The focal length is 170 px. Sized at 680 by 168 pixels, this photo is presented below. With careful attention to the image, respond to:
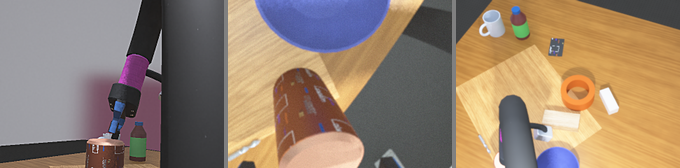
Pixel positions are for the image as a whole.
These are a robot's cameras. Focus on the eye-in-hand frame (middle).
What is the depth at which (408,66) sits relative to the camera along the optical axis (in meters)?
1.111

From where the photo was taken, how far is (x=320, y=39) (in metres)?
0.169

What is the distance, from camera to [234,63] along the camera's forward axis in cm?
16.6

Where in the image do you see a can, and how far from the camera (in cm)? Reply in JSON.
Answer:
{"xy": [312, 132], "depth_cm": 10.1}

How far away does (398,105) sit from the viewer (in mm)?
1253

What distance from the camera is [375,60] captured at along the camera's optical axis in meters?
0.235

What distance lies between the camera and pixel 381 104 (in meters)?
1.179

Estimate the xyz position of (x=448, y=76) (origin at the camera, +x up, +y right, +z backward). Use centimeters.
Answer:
(9.7, 100.8, -135.6)

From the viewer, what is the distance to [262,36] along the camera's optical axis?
6.56 inches

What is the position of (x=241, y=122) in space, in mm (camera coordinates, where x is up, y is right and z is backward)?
(-51, -135, -199)

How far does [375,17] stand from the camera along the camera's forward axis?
0.171 meters
